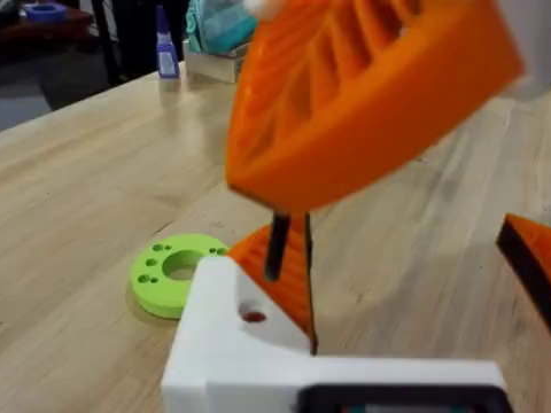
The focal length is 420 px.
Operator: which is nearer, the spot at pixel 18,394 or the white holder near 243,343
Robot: white holder near 243,343
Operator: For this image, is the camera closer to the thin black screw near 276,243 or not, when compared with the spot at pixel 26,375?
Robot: Yes
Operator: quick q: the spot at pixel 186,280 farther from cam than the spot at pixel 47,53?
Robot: No
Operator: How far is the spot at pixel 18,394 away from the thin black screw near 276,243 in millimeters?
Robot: 275
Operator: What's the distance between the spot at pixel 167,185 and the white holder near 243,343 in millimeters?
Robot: 425
